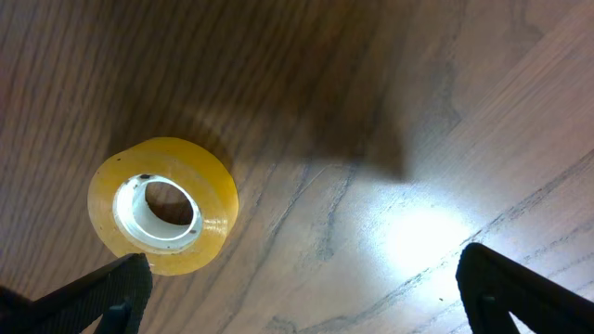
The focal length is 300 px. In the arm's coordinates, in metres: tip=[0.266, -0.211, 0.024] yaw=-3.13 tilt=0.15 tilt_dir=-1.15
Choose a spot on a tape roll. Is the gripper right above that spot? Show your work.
Tape roll: at (168, 160)
Where the gripper would land: (299, 222)
Error right in the image ≈ -0.047 m
Error up in the image ≈ 0.031 m
Image right, in the arm's axes = (cos(yaw), sin(yaw)) = (cos(-3.13), sin(-3.13)) = (-1.000, -0.012)
Image up, in the arm's axes = (-sin(yaw), cos(yaw)) = (0.012, -1.000)
Move = error right × image right + error up × image up = -0.047 × (-1.000, -0.012) + 0.031 × (0.012, -1.000) = (0.047, -0.030) m
New position = tip + move = (0.266, -0.211) + (0.047, -0.030) = (0.313, -0.241) m
Distance to move = √(0.047² + (-0.030)²) = 0.056 m
Lined up (within 0.02 m)? 0.056 ≥ 0.02, so no
